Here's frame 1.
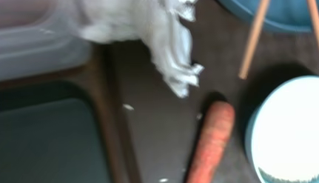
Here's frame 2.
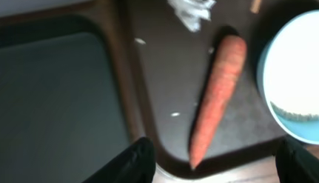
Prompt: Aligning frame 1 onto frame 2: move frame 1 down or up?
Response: up

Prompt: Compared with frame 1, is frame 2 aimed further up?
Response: no

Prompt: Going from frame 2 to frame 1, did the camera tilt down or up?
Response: up

